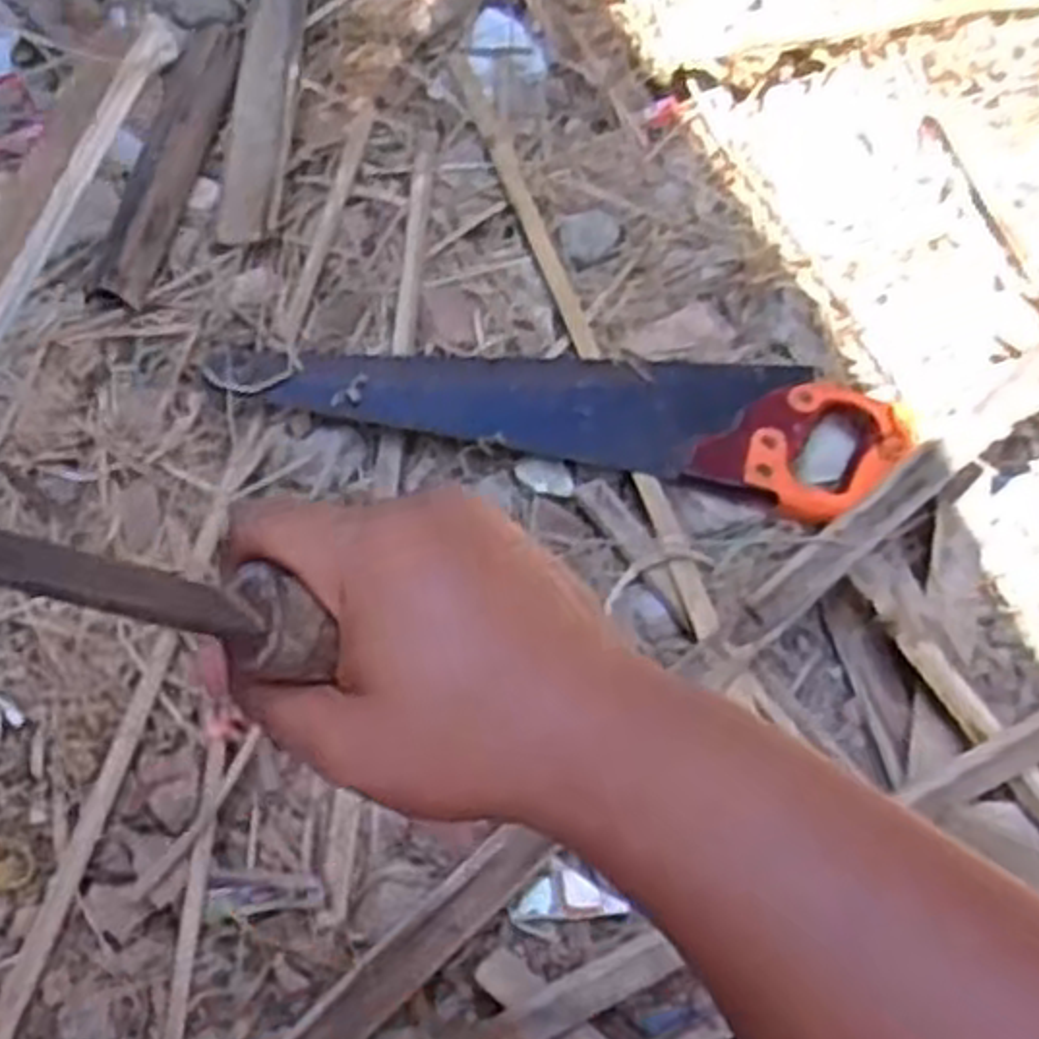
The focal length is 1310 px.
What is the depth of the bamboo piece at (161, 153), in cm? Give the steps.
Edges: (225, 25), (116, 306)
True size: about 24.4 cm
Apparent size = sqrt((225 - 116)^2 + (306 - 25)^2) = 301 px
Depth = focal length * true size / apparent size = 1310 * 24.4 / 301 = 106.2 cm
